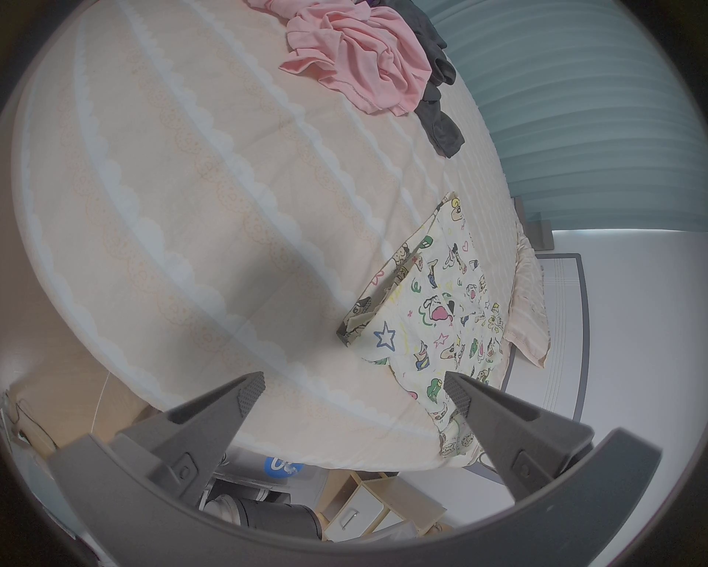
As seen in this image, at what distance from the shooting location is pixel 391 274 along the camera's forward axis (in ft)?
0.670

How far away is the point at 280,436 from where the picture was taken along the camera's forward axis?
0.134m

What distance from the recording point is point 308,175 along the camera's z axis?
14.8 cm

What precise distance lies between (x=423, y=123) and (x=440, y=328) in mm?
343

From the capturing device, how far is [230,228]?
0.114 metres

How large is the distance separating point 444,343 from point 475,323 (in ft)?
0.721

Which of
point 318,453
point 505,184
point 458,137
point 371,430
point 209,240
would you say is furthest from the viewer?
point 505,184

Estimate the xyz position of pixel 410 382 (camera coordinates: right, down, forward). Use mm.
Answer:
(78, 132, 232)

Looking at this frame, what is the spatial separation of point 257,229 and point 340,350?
4.87 inches

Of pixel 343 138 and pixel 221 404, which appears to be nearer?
pixel 221 404

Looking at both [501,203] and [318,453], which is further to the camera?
[501,203]

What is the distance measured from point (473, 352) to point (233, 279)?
1.626ft

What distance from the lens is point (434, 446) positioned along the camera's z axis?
32.4 centimetres

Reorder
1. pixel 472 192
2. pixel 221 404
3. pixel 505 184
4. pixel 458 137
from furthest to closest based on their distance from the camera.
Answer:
pixel 505 184 → pixel 472 192 → pixel 458 137 → pixel 221 404

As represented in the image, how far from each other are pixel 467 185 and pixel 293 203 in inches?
16.77

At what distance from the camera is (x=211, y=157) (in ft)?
0.328

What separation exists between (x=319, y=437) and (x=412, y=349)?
5.32 inches

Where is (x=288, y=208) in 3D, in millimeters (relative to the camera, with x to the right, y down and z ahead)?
(-50, -59, 139)

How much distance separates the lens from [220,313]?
11.1 centimetres

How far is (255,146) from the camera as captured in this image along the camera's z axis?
119 millimetres

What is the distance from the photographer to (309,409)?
0.151 m

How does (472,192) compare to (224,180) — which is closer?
(224,180)

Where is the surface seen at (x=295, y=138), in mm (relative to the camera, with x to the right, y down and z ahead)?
(-50, -126, 139)
